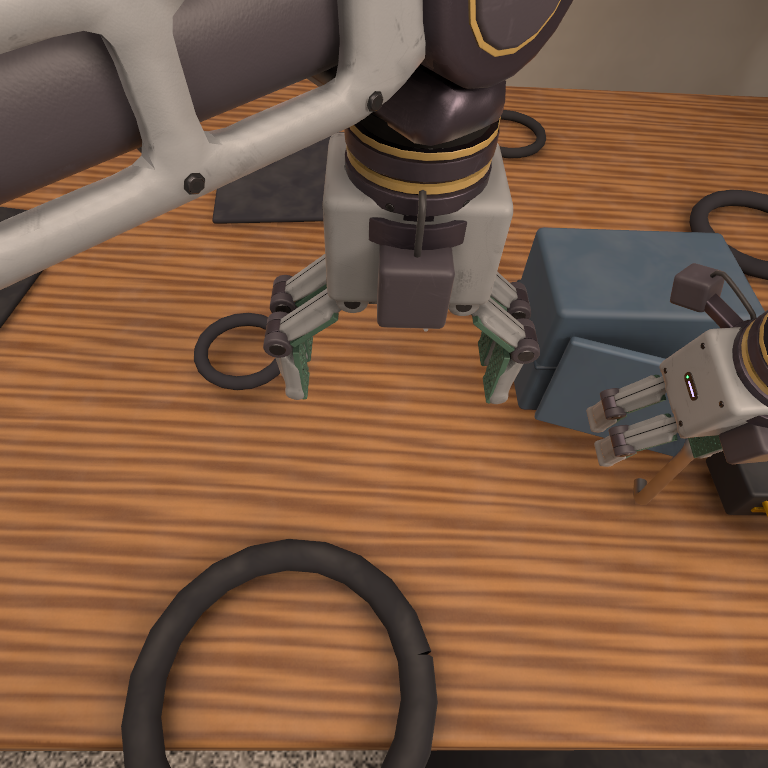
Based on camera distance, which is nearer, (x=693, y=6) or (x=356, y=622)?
(x=356, y=622)

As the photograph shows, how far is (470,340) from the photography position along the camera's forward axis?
34.90 inches

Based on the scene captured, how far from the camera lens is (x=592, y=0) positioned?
2.251 m

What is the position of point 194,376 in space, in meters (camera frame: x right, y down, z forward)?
(-0.281, -0.011, 0.822)

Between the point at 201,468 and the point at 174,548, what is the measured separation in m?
0.109

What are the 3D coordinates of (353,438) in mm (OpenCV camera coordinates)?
(-42, 76, 771)

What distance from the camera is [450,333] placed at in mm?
893

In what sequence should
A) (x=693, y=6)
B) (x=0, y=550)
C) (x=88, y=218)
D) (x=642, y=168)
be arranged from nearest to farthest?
(x=88, y=218) < (x=0, y=550) < (x=642, y=168) < (x=693, y=6)

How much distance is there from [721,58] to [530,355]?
9.544 ft

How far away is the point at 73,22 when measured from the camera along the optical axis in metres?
0.103

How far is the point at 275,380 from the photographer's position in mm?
824

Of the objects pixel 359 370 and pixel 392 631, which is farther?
pixel 359 370

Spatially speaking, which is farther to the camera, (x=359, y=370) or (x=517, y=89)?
(x=517, y=89)

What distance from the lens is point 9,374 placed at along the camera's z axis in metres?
0.810

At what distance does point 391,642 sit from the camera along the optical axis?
0.599 meters

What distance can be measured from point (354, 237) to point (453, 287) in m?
0.055

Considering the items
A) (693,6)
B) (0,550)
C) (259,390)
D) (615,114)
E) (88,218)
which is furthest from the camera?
(693,6)

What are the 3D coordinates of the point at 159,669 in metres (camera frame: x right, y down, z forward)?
(-0.228, 0.290, 0.563)

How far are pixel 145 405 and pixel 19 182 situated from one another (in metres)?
0.714

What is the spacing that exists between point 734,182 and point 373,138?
126.8 cm

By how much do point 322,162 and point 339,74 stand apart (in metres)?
1.059

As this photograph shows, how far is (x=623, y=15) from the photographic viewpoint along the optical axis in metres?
2.295

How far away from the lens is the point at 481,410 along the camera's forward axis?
0.807 m
